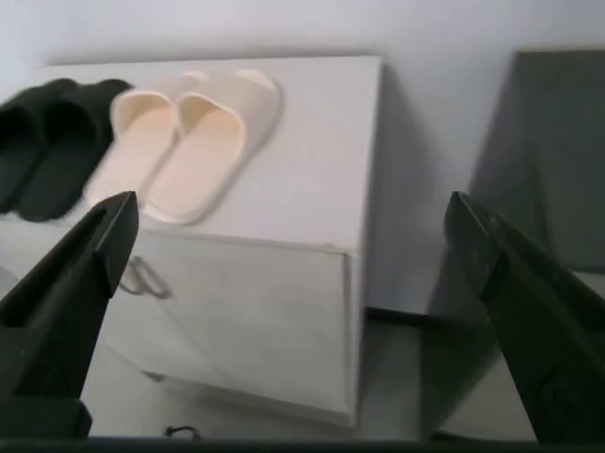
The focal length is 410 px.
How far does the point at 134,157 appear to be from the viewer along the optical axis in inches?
16.74

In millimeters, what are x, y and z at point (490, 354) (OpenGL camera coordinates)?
(212, -145, -487)

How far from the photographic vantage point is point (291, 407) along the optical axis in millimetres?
840

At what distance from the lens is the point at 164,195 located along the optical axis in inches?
15.90

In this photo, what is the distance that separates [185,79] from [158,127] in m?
0.07

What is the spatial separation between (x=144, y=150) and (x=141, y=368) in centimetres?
60.8

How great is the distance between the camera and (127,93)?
0.44 metres

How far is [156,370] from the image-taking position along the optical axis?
842mm

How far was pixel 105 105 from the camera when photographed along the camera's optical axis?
1.510 ft

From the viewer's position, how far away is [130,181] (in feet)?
1.34

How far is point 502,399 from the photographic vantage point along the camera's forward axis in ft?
1.87

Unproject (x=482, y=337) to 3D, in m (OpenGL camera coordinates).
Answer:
(0.216, -0.136, -0.521)

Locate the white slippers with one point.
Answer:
(187, 139)
